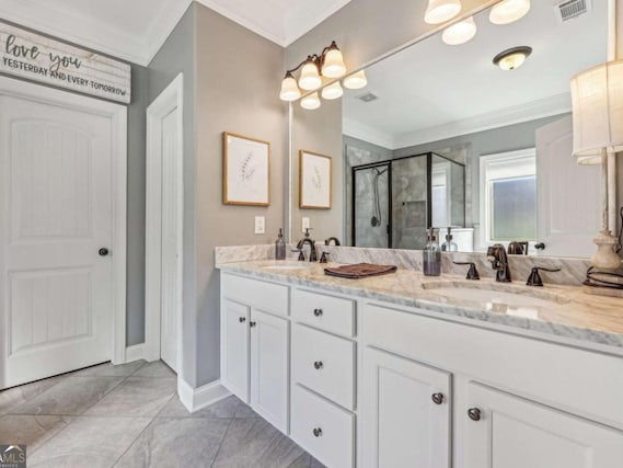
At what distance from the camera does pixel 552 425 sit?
28.1 inches

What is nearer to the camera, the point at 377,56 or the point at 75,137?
the point at 377,56

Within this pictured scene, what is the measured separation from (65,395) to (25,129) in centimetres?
183

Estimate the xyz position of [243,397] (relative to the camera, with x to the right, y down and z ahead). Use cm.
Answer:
(-39, 92, 166)

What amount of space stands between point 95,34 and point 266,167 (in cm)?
170

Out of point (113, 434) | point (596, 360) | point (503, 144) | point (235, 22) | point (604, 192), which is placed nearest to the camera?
point (596, 360)

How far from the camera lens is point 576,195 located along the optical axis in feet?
3.69

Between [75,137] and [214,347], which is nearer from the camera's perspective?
[214,347]

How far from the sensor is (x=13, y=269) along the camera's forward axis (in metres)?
1.99

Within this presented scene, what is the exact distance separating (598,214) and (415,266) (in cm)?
73

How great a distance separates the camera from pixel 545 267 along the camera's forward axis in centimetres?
117

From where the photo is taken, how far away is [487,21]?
1301 millimetres

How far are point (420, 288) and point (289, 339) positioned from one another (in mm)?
651

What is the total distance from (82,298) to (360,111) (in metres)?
2.49

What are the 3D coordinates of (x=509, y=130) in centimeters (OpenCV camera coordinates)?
(84, -44, 127)

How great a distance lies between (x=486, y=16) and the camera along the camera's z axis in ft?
4.27

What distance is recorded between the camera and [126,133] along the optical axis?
240cm

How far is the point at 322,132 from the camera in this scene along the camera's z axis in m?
2.10

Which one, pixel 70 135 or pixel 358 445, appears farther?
pixel 70 135

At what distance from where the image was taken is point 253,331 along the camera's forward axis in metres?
1.60

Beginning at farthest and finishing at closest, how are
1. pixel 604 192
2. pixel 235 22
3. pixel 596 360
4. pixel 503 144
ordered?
pixel 235 22
pixel 503 144
pixel 604 192
pixel 596 360

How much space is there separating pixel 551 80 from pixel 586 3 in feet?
0.83

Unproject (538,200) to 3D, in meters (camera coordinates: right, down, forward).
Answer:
(0.91, -0.14, 1.21)
